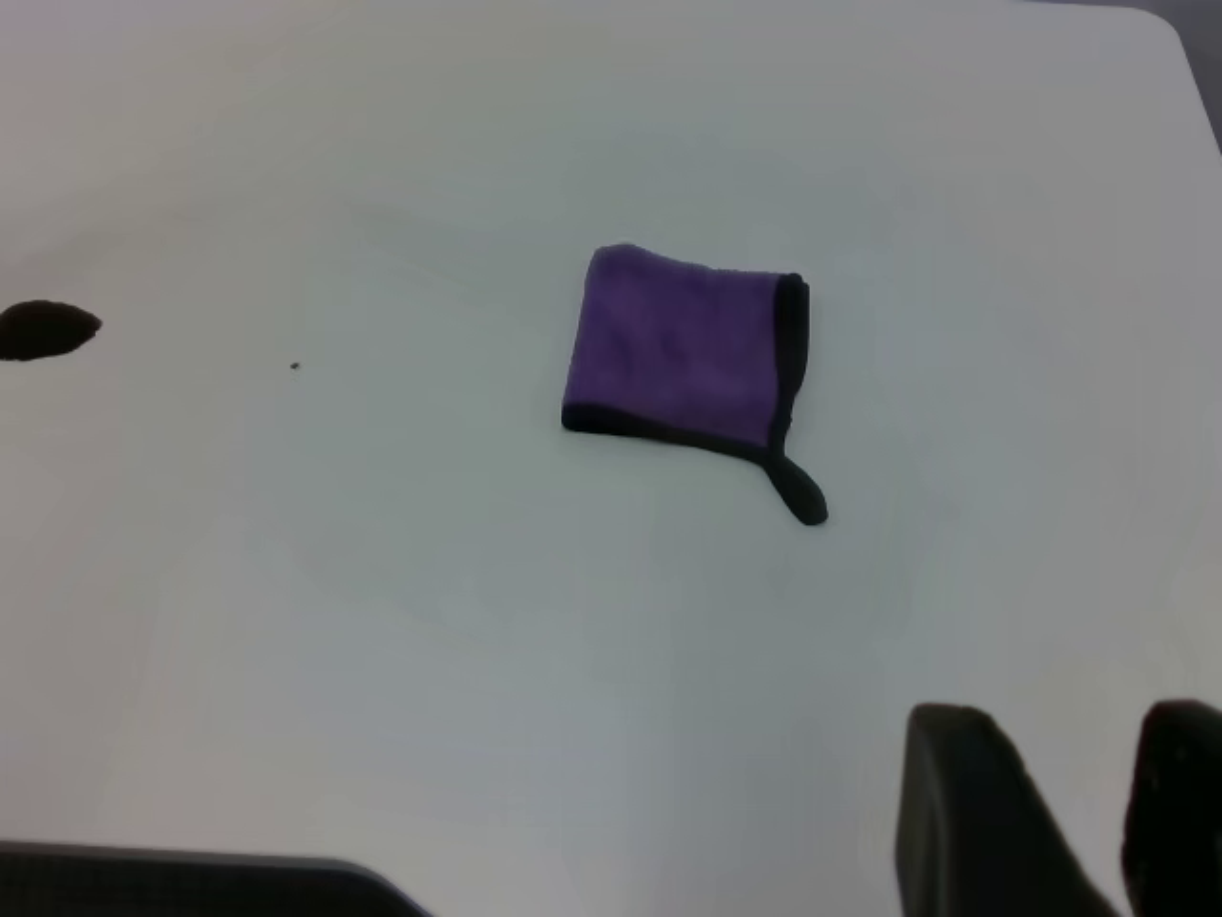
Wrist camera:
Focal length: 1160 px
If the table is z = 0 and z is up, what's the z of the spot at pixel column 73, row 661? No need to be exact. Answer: Around 0 mm.
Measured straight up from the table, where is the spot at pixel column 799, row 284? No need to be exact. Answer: Around 18 mm.
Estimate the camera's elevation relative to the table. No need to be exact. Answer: Around 462 mm.
